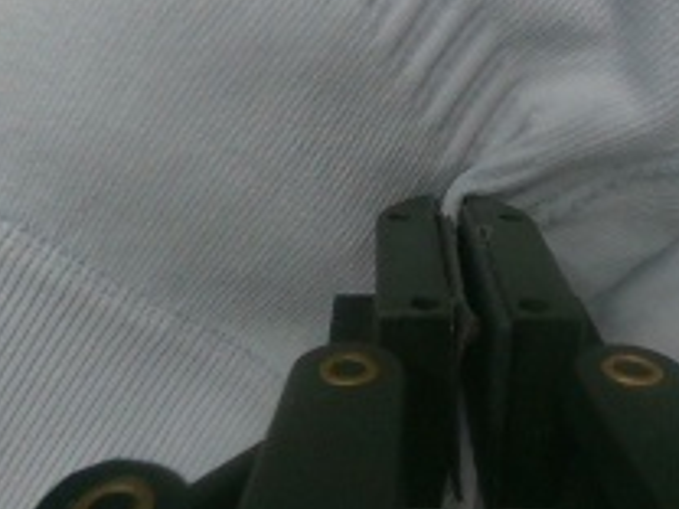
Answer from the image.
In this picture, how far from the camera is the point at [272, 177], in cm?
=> Around 10 cm.
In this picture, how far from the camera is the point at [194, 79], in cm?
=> Around 10 cm.
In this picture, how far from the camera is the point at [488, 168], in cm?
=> Around 11 cm.
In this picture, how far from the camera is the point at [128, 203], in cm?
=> Around 10 cm.
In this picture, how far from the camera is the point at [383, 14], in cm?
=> Around 10 cm.
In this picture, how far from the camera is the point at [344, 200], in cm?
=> Around 11 cm.
